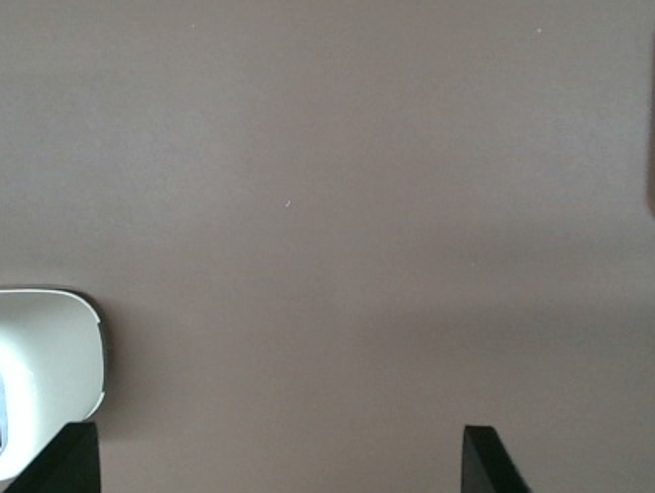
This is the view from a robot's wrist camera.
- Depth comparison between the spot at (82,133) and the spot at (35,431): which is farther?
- The spot at (82,133).
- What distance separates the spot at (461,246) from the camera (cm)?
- 62.9 centimeters.
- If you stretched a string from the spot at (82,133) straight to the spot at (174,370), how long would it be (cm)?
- 25.6 centimeters.
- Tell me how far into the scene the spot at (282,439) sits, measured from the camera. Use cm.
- 64.0 centimeters.
